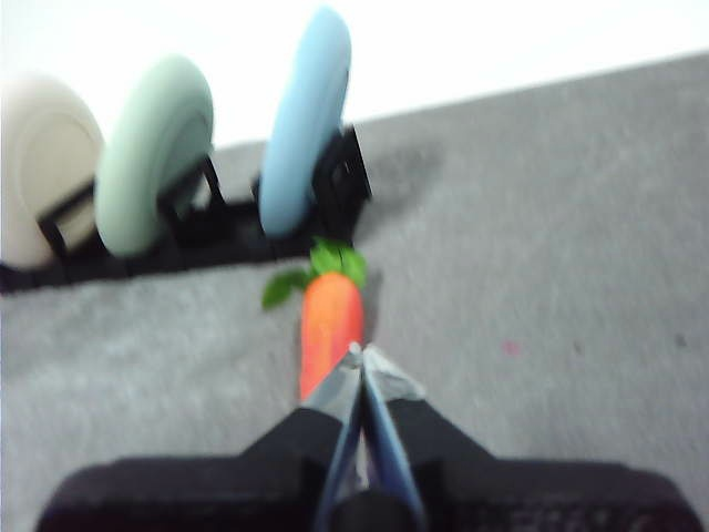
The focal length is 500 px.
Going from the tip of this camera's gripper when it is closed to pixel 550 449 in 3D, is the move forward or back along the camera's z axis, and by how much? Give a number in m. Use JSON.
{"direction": "forward", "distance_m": 0.108}

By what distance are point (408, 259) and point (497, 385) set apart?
0.154 metres

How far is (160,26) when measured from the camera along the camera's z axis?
0.731 m

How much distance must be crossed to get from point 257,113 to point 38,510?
24.53 inches

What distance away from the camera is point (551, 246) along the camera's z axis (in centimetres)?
37.9

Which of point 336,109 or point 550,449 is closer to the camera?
point 550,449

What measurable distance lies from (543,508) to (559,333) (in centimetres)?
26.9

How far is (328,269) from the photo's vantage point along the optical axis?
0.371 meters

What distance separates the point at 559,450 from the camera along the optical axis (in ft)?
0.787

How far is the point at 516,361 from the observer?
0.293 meters

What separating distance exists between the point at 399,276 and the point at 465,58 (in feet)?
1.386

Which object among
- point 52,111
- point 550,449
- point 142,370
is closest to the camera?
point 550,449

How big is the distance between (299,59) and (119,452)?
27.8cm

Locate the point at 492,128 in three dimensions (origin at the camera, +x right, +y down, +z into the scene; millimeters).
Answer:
(159, -168, 617)

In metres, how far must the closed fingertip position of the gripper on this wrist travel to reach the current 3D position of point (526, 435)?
0.155

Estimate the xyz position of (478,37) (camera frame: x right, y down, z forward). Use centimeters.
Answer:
(15.2, -30.1, 66.5)

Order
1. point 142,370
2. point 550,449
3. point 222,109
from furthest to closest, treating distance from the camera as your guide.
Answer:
point 222,109 > point 142,370 > point 550,449

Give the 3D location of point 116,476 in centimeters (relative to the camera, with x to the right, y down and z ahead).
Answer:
(-2.7, 2.3, 5.5)

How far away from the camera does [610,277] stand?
0.334 metres

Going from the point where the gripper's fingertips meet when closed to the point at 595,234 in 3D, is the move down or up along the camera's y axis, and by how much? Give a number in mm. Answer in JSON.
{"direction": "up", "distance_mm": 49}

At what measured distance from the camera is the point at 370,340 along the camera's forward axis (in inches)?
13.35

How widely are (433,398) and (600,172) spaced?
0.958 ft

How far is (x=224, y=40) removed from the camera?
72.7 cm

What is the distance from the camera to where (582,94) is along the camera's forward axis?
0.635 m

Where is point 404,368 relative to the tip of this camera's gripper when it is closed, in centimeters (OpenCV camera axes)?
(2.6, 3.9, 17.6)

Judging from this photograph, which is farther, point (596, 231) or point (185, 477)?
point (596, 231)
